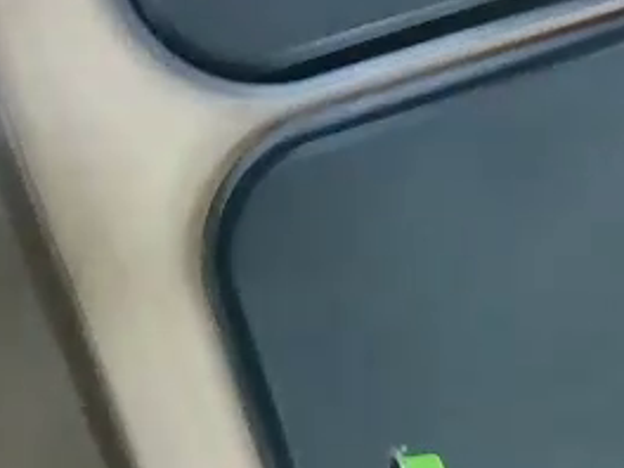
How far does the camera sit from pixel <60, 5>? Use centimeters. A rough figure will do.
It's about 31 cm away.
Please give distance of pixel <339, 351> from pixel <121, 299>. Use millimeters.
I'd say 95 mm.
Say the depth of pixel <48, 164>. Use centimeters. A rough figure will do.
32 cm from the camera.
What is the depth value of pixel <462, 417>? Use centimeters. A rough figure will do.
I'd say 39 cm.
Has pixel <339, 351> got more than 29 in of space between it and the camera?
Nope
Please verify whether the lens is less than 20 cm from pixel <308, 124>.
Nope
